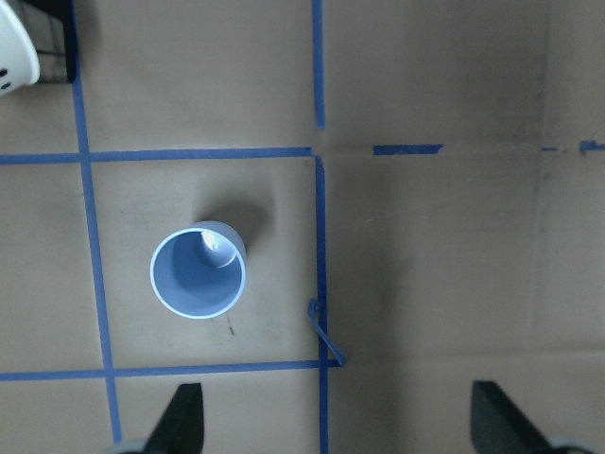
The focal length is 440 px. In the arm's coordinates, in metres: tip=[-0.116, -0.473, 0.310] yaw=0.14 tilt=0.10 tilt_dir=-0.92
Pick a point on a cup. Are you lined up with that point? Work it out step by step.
Cup: pixel (198, 265)
Spot straight below the gripper: (302, 227)
Error right in the image ≈ -0.110 m
Error up in the image ≈ -0.038 m
Image right, in the arm's axes = (cos(yaw), sin(yaw)) = (cos(0.14), sin(0.14)) = (0.990, 0.140)
Image up, in the arm's axes = (-sin(yaw), cos(yaw)) = (-0.140, 0.990)
Move = error right · image right + error up · image up = -0.110 · (0.990, 0.140) + (-0.038) · (-0.140, 0.990) = (-0.104, -0.053) m
Goal = tip + move = (-0.116, -0.473) + (-0.104, -0.053) = (-0.220, -0.526) m
Distance to move = √((-0.104)² + (-0.053)²) = 0.117 m
Lined up (within 0.02 m)? 0.117 ≥ 0.02, so no
